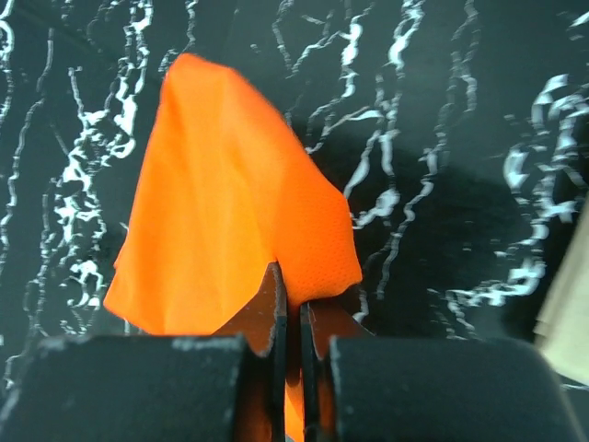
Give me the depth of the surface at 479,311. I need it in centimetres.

25.1 cm

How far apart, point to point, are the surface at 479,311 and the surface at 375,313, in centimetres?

7.1 cm

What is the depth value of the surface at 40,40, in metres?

0.307 m

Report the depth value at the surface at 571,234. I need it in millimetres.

238 mm

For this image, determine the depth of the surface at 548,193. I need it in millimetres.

239 mm

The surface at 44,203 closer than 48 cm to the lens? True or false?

True

